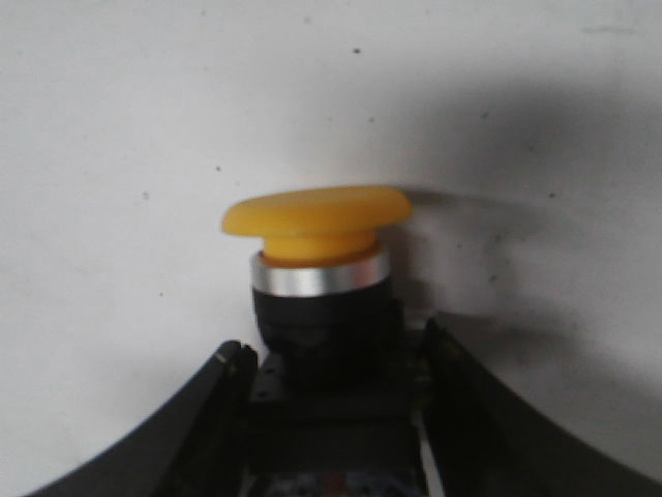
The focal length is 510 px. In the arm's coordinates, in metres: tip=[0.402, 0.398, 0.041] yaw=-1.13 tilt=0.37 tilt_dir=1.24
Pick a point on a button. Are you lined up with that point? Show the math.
Button: at (319, 271)
Going straight down, the gripper lands at: (340, 376)
Offset right in the picture ~ 0.002 m
Offset up in the picture ~ 0.029 m
Picture right, in the arm's axes = (cos(yaw), sin(yaw)) = (cos(-1.13), sin(-1.13)) = (0.427, -0.904)
Picture up, in the arm's axes = (-sin(yaw), cos(yaw)) = (0.904, 0.427)
Move = offset right * picture right + offset up * picture up = 0.002 * (0.427, -0.904) + 0.029 * (0.904, 0.427) = (0.027, 0.011) m
Target = tip + move = (0.402, 0.398) + (0.027, 0.011) = (0.429, 0.409) m
Length of the move = sqrt(0.027**2 + 0.011**2) = 0.029 m
Lined up (within 0.02 m)? 0.029 >= 0.02, so no
